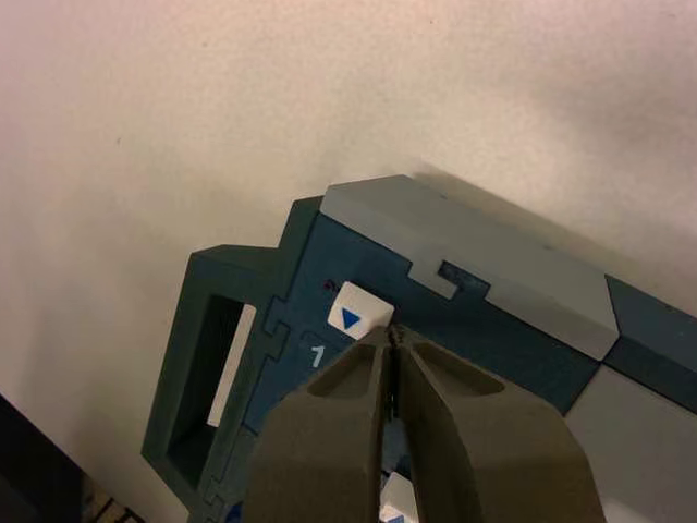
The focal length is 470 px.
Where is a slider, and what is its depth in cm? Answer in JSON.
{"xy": [359, 311], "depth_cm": 15.6}
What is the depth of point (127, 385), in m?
0.359
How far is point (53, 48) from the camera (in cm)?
31.8
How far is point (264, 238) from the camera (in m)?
0.278
